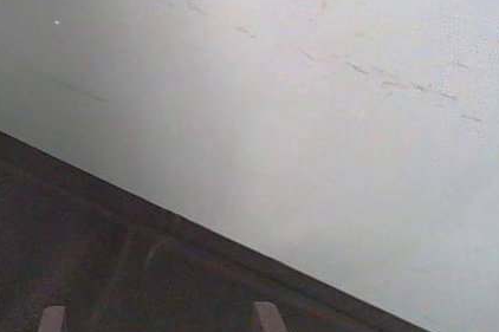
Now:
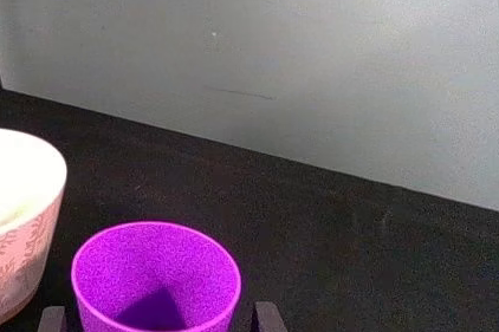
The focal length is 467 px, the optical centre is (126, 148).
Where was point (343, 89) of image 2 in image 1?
[166, 105]
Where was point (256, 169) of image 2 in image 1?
[47, 179]
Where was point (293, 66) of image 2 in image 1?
[126, 73]
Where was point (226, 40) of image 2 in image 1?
[67, 32]
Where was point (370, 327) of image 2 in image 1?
out of view
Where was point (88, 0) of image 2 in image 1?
out of view
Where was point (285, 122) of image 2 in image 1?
[110, 125]
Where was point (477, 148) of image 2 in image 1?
[263, 180]
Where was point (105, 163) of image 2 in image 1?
out of view
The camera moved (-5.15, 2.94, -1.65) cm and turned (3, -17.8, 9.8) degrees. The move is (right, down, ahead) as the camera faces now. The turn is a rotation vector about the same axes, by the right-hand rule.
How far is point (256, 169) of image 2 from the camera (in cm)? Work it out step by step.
In image 1: (47, 179)
Lens distortion: small
Corrected for the turn = (47, 179) rotated by (-3, 17.8, -9.8) degrees = (201, 204)
Parallax in x = 201 - 256 = -55 px
Pixels from centre = 201 - 126 = 75 px
Depth = (focal length × move right - pixels from centre × move ahead) / parallax = (467 × (-5.15) - 75 × (-1.65)) / (-55) = (-2405.05 - (-123.75)) / (-55) = -2281.3 / (-55) = 41.5 cm
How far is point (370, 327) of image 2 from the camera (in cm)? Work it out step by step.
In image 1: out of view, so can't triangulate
Depth ≈ 26.7 cm
